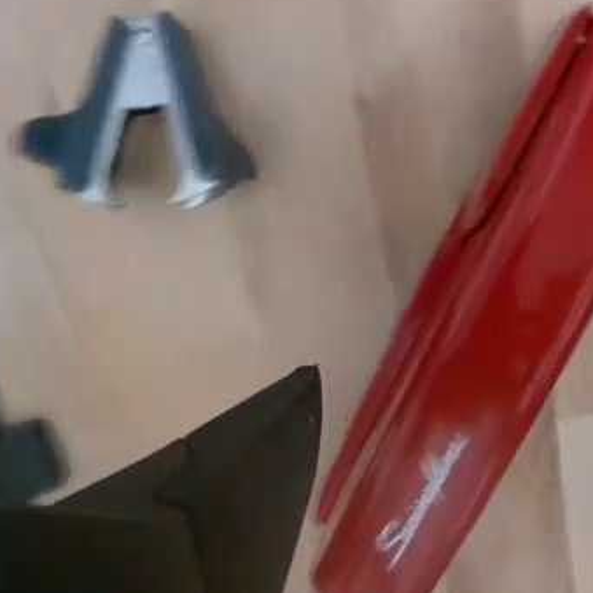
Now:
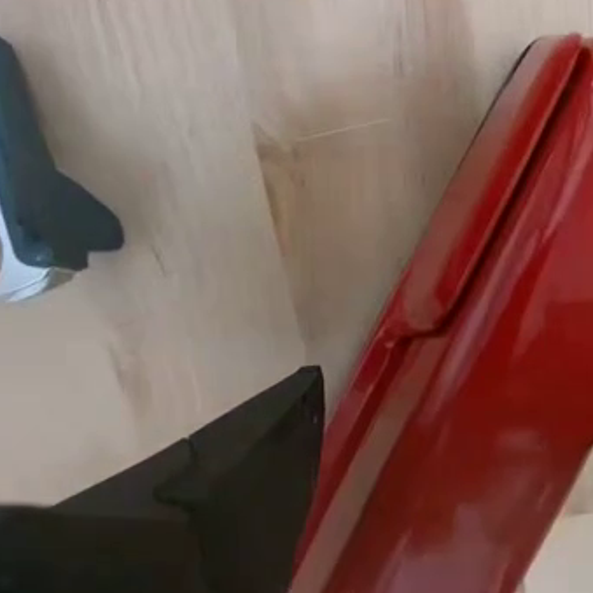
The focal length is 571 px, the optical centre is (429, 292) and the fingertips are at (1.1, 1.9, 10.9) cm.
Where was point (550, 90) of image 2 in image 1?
[566, 48]
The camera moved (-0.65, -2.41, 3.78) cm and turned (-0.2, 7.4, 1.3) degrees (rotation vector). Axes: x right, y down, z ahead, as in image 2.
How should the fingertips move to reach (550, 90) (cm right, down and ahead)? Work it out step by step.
Same point in image 1: (566, 48)
Lens distortion: small
Without the rotation = (566, 48) rotated by (0.2, -7.4, -1.3) degrees = (485, 49)
Shift in x = 485 − 550 = -65 px
Pixels from centre = 485 − 429 = 56 px
Depth = (focal length × move right − pixels from centre × move ahead) ÷ shift = (571 × (-0.65) − 56 × 3.78) ÷ (-65) = (-371.15 − 211.68) ÷ (-65) = -582.83 ÷ (-65) = 9.0 cm
Right of the camera = (x − centre x) × depth ÷ focal length = (550 − 429) × 9.0 ÷ 571 = 1.9 cm
Down from the camera = (y − centre y) × depth ÷ focal length = (90 − 292) × 9.0 ÷ 571 = -3.2 cm
Offset = (right, down, depth) − fingertips = (1.9, -3.2, 9.0) − (1.1, 1.9, 10.9) = (0.8, -5.1, -1.9) cm
Between the fingers? no
